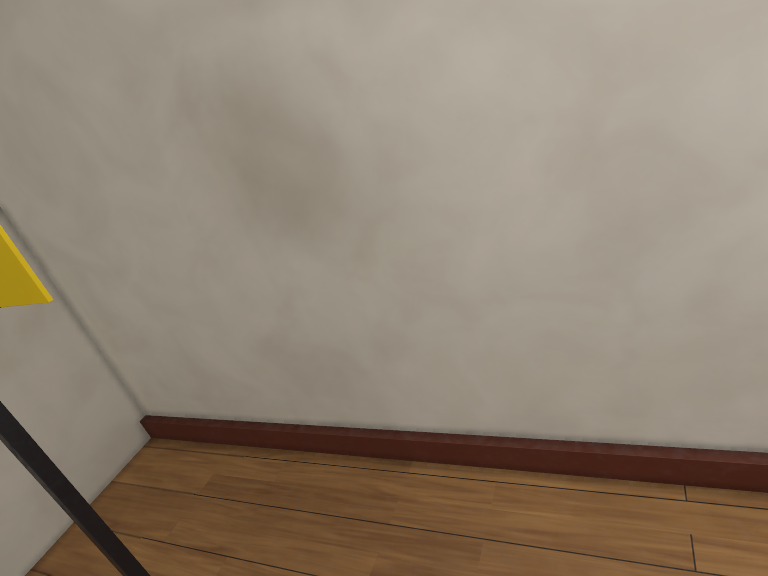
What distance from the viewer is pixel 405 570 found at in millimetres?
1757

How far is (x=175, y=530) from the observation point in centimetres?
223.6

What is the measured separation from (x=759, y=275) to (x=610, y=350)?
44.4 centimetres

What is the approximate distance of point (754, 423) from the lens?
1553 mm

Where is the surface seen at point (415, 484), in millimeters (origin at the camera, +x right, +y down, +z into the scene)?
(127, 795, 2059)

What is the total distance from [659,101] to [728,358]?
30.81 inches

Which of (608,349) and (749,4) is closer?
(749,4)

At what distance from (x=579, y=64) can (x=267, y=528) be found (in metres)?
1.996

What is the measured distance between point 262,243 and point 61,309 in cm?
134.0

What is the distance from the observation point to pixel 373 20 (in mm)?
1307

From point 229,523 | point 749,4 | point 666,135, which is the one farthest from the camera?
point 229,523

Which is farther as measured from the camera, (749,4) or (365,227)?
(365,227)

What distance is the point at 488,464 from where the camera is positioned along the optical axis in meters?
2.007

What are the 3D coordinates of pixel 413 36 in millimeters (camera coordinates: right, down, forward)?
(75, -640, 1294)

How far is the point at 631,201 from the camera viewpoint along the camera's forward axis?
132.6cm

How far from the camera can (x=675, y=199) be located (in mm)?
1286

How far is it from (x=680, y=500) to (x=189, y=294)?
1987mm

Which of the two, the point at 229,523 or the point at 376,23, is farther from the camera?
the point at 229,523

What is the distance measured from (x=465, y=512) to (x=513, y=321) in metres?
0.764

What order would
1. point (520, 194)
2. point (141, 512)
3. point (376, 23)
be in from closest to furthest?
point (376, 23), point (520, 194), point (141, 512)

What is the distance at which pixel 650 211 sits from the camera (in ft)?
4.342

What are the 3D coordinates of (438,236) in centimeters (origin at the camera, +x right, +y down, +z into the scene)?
(17.0, -16.0, 158.5)

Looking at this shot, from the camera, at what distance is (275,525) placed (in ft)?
6.870
